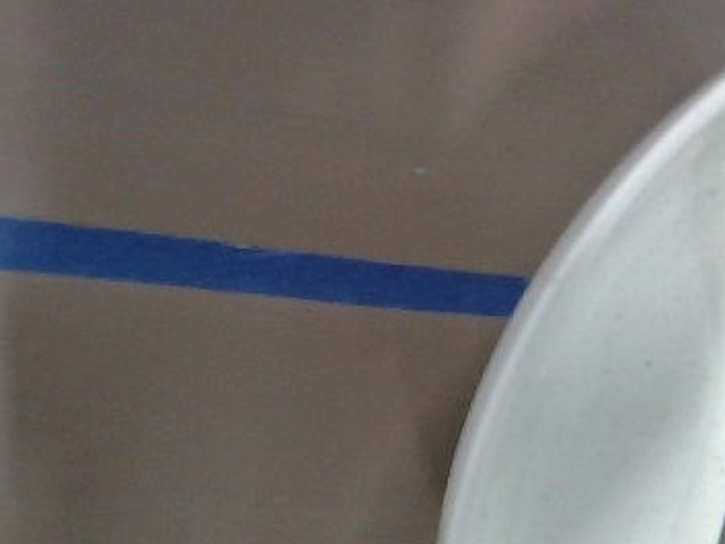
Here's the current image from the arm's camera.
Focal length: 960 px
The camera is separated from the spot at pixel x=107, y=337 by 19.1 centimeters.
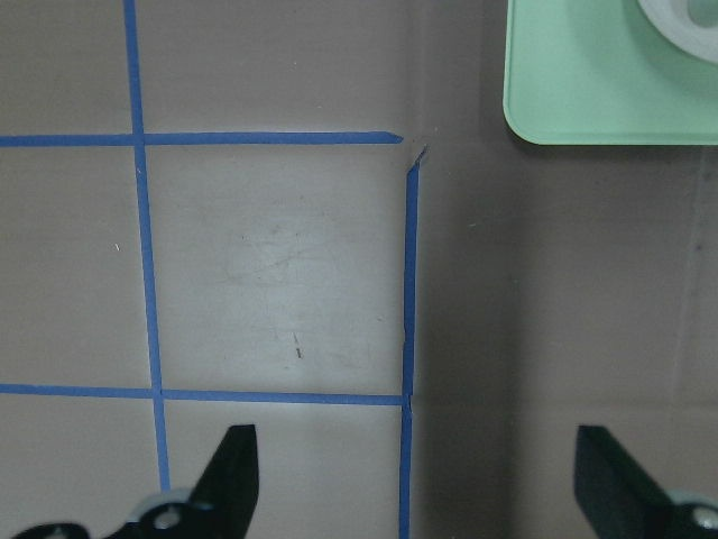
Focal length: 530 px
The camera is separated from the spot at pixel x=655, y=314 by 46.1 centimeters.
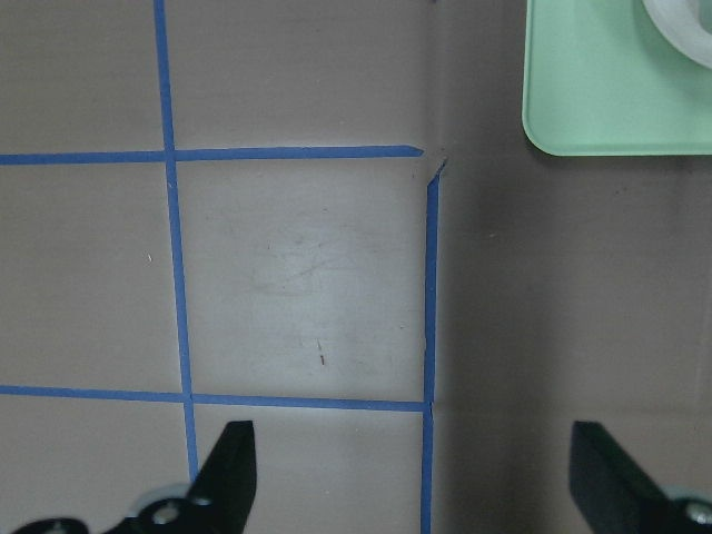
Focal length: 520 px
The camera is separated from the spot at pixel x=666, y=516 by 9.7 centimeters.
